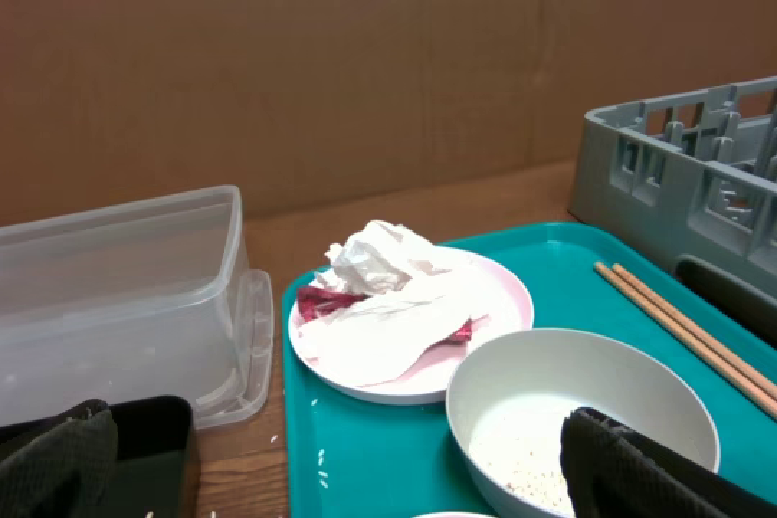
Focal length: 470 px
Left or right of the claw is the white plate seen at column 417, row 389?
right
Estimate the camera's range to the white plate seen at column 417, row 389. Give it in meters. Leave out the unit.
0.31
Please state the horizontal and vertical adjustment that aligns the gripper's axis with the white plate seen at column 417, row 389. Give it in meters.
right 0.05, down 0.14
